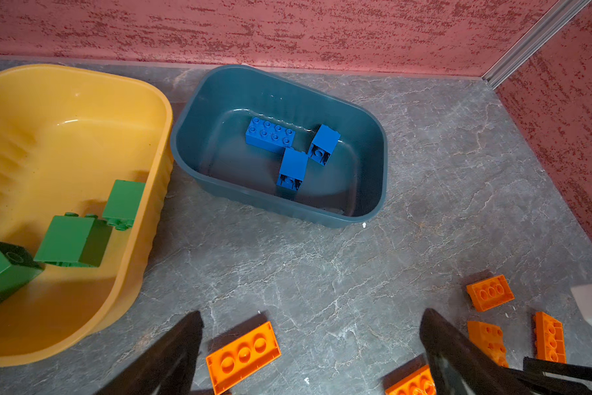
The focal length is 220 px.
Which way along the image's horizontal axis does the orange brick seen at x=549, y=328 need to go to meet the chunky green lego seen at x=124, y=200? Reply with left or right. Left.
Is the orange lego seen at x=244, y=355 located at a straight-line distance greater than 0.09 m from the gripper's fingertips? Yes.
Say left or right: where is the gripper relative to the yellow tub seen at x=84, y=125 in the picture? Right.
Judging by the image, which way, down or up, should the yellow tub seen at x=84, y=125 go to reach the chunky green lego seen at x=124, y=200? Down.
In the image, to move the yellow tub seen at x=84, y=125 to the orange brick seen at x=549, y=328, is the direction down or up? Down.
